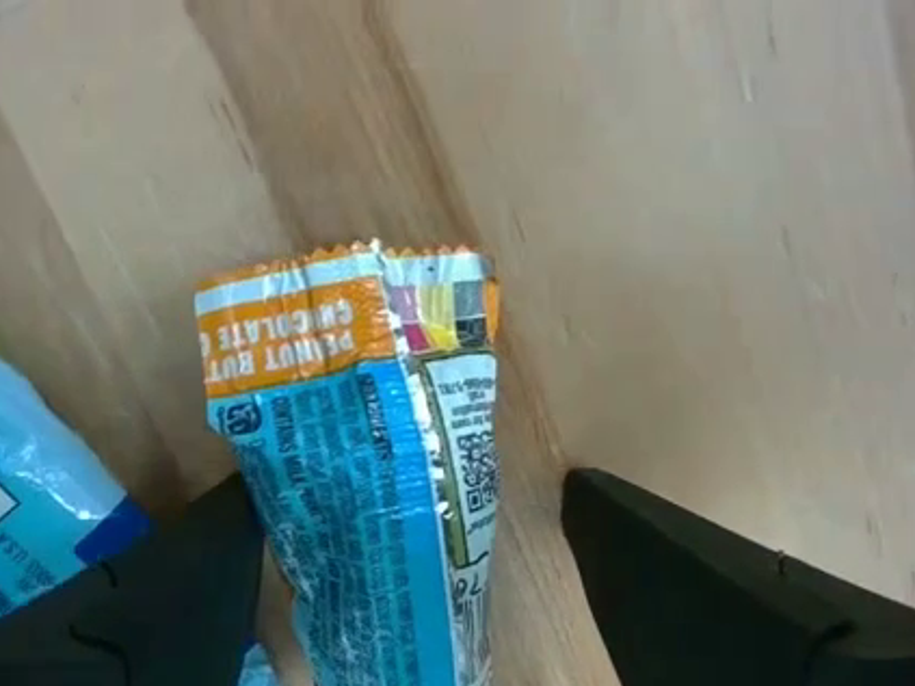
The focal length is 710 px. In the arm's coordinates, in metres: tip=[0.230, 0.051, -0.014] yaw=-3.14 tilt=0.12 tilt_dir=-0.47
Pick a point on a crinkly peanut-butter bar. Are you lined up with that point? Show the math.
Crinkly peanut-butter bar: pixel (375, 477)
Where the gripper would land: (437, 502)
Error right in the image ≈ -0.008 m
Error up in the image ≈ 0.014 m
Image right, in the arm's axes = (cos(yaw), sin(yaw)) = (cos(-3.14), sin(-3.14)) = (-1.000, -0.002)
Image up, in the arm's axes = (-sin(yaw), cos(yaw)) = (0.002, -1.000)
Move = error right * image right + error up * image up = -0.008 * (-1.000, -0.002) + 0.014 * (0.002, -1.000) = (0.008, -0.014) m
Goal = tip + move = (0.230, 0.051) + (0.008, -0.014) = (0.238, 0.037) m
Distance to move = sqrt(0.008^2 + (-0.014)^2) = 0.016 m
Lined up (within 0.02 m)? 0.016 < 0.02, so yes
